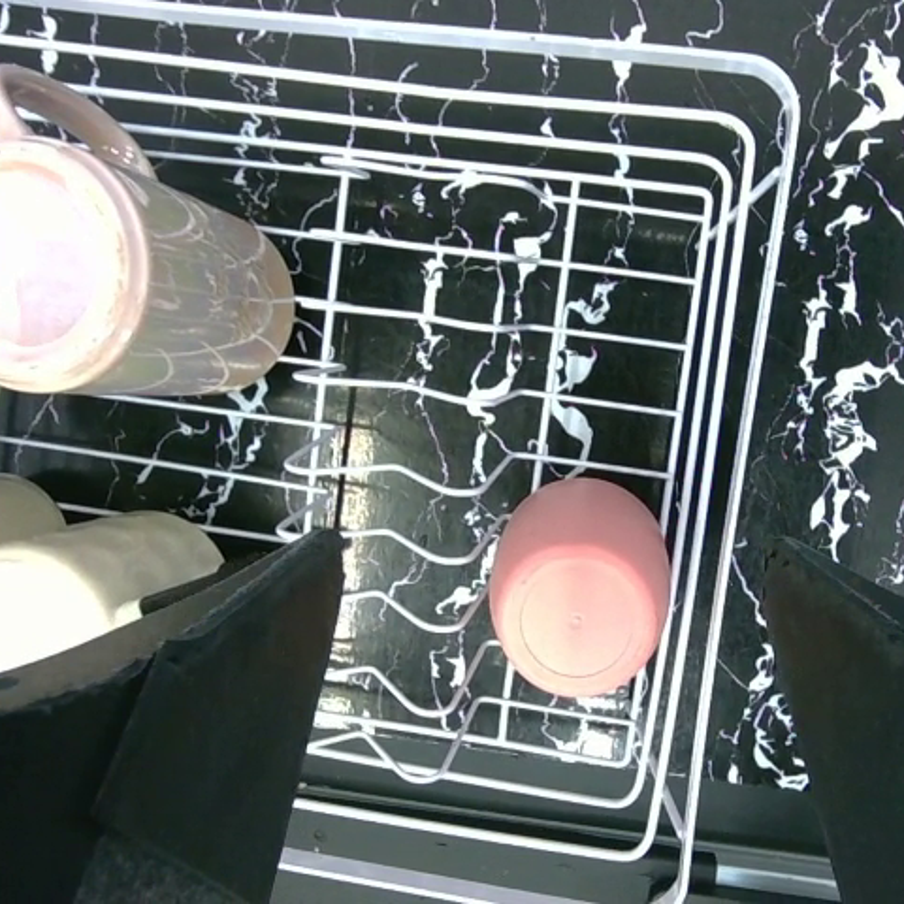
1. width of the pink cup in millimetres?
Approximately 61 millimeters.
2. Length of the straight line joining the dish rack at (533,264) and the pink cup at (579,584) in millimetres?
They're about 189 millimeters apart.
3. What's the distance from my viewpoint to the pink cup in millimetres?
About 240 millimeters.
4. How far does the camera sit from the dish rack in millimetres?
Its depth is about 368 millimeters.
